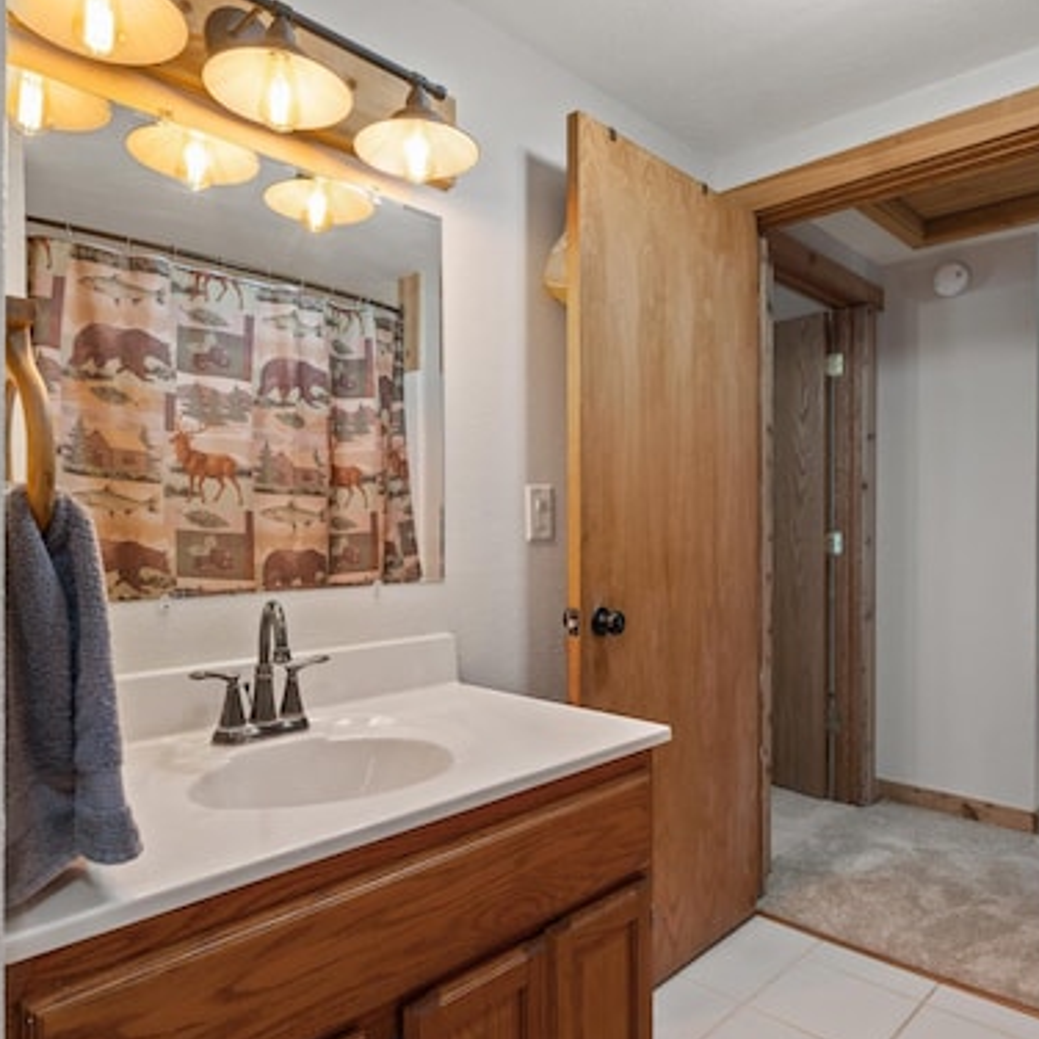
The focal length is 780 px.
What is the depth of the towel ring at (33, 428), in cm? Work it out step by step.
Edges: (14, 296), (49, 527)
Physical size: about 20.4 cm
Apparent size = sqrt((49 - 14)^2 + (527 - 296)^2) = 234 px
Distance = focal length * physical size / apparent size = 780 * 20.4 / 234 = 68.0 cm
